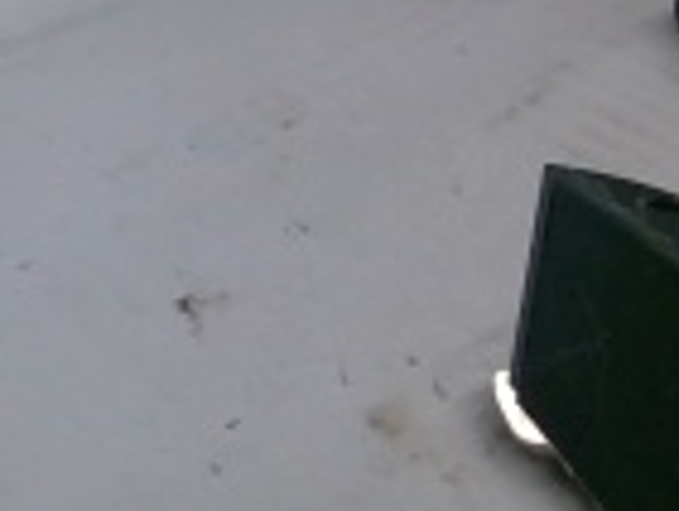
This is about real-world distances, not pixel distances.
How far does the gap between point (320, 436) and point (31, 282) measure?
75 millimetres

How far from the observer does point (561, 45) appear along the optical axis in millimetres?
349

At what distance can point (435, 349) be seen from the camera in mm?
251

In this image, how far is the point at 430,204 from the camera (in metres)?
0.285

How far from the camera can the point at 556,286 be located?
11.3 cm

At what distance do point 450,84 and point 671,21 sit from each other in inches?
3.44

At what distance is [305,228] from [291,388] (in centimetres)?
5.1

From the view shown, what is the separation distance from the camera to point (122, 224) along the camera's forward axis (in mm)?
259

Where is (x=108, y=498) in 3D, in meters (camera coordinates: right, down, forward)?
(-0.046, 0.049, 0.205)

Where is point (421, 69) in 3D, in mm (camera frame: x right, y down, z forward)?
(22, -56, 327)

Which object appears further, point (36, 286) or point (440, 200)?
point (440, 200)

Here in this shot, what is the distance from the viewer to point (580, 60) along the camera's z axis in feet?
1.132

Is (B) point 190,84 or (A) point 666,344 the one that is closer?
(A) point 666,344

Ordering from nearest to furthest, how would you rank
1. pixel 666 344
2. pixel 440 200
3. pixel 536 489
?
pixel 666 344
pixel 536 489
pixel 440 200

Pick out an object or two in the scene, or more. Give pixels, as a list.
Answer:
- keys (522, 416)

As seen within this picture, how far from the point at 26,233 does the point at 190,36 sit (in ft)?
0.325

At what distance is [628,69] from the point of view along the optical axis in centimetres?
34.5

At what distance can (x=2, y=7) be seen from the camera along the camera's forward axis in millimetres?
316
